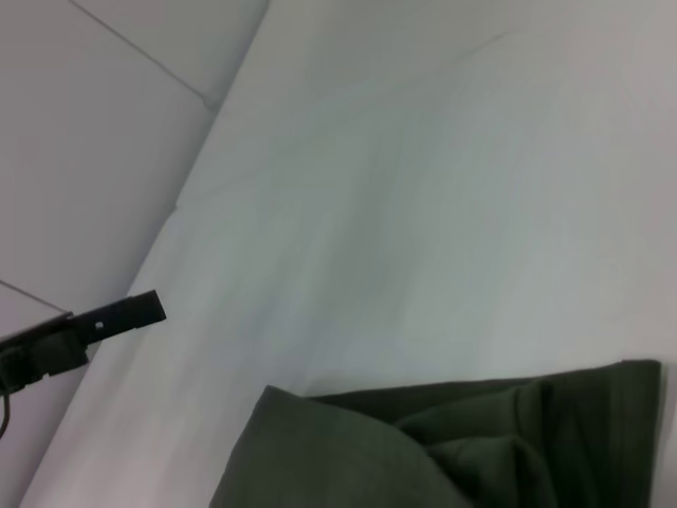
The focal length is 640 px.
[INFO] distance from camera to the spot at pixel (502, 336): 31 cm.
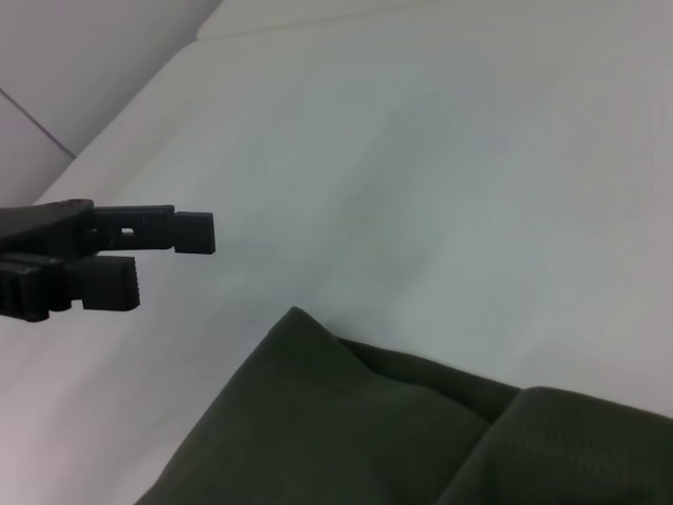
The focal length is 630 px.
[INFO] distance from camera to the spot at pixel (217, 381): 34 cm.
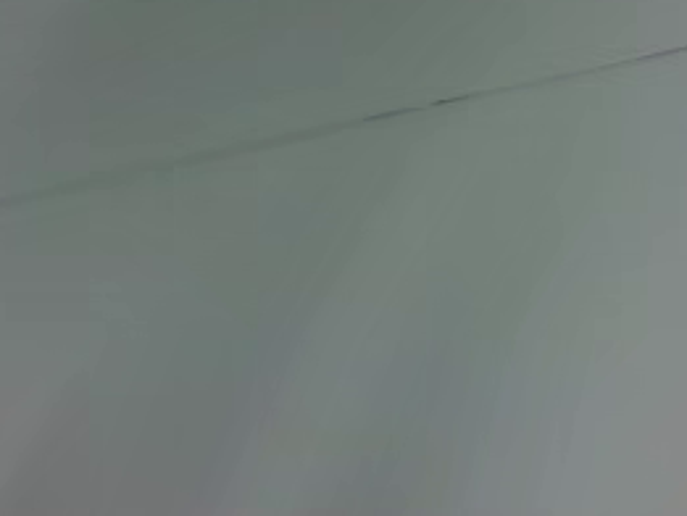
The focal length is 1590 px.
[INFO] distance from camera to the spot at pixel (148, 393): 52 cm.
